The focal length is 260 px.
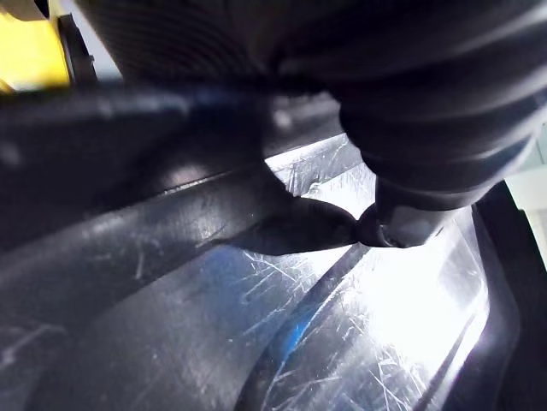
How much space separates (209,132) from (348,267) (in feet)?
0.245

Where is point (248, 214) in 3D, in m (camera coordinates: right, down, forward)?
(-0.010, 0.000, 0.086)

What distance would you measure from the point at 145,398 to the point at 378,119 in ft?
0.346

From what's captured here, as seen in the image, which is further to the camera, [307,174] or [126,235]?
[307,174]

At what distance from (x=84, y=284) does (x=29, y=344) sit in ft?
0.051

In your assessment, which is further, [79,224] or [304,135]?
[304,135]

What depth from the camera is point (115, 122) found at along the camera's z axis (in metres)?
0.050

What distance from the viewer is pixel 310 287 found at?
0.099 metres

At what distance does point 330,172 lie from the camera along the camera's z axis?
10.8 centimetres

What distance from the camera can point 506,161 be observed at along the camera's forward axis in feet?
0.157

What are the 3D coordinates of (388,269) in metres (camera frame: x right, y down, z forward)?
(0.049, 0.024, 0.116)

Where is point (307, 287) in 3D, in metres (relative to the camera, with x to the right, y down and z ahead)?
(0.011, 0.027, 0.098)

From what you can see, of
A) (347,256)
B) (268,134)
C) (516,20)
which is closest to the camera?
(516,20)

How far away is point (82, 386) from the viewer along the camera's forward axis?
7.4cm

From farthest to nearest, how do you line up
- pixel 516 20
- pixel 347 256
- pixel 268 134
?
pixel 347 256
pixel 268 134
pixel 516 20

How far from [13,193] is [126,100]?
0.027 meters

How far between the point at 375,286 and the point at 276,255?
0.052 meters

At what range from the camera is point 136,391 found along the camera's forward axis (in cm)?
8.1

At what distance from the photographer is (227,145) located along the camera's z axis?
0.073m

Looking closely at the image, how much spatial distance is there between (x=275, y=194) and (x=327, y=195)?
2.5cm

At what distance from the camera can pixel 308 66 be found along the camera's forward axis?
2.45 inches

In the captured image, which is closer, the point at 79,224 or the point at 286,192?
the point at 79,224

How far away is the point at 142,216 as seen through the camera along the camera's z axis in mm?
70
